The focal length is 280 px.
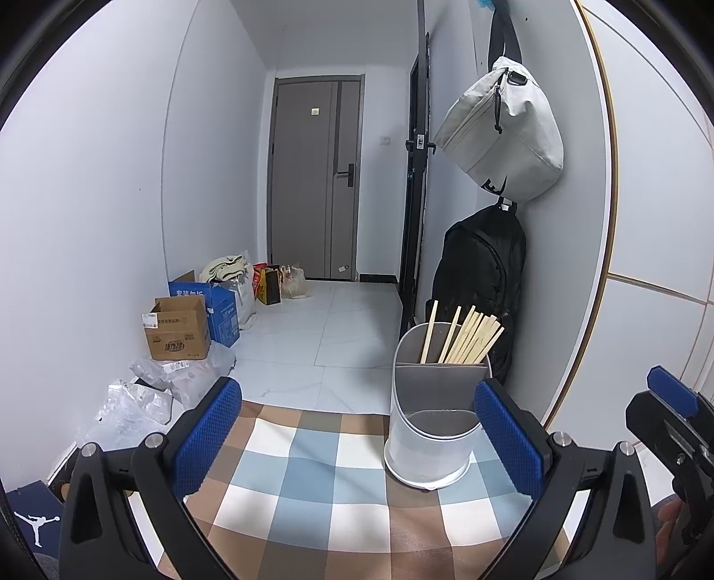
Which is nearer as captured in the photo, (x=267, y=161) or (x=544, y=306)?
(x=544, y=306)

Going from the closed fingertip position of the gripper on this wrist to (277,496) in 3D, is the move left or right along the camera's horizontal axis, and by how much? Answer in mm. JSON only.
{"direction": "left", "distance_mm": 91}

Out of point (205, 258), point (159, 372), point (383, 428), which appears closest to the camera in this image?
point (383, 428)

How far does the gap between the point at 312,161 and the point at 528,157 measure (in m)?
2.263

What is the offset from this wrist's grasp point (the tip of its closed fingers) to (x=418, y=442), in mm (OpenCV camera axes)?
(62, 102, 115)

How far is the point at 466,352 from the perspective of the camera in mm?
297

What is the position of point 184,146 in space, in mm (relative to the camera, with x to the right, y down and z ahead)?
(-894, -830, 1050)

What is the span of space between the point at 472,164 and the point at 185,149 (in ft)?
4.631

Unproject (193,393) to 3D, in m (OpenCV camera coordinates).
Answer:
(-0.604, 0.327, 0.854)

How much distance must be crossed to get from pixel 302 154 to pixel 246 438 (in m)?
2.451

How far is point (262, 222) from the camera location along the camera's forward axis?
2.367m

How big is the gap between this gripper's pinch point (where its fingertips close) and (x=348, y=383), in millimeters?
1052

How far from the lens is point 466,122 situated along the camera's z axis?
0.336 m

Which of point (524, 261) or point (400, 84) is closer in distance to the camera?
point (524, 261)

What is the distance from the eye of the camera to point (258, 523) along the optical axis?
0.212 m

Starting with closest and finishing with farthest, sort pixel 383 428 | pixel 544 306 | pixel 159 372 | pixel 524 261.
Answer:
pixel 383 428
pixel 544 306
pixel 524 261
pixel 159 372

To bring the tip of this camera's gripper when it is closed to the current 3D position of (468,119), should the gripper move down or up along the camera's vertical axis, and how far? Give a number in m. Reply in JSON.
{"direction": "up", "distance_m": 0.323}

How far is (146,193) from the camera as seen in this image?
853 millimetres

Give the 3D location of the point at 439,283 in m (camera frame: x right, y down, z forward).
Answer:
(0.194, -0.050, 0.622)

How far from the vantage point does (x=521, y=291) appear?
50.4 centimetres

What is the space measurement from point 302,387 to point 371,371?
0.328 m

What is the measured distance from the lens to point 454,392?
0.967 feet

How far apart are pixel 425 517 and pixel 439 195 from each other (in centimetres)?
122.9

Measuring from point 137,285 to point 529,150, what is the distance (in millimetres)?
1321

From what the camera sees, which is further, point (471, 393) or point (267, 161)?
point (267, 161)

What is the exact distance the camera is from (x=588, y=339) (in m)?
0.332

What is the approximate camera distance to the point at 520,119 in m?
0.302
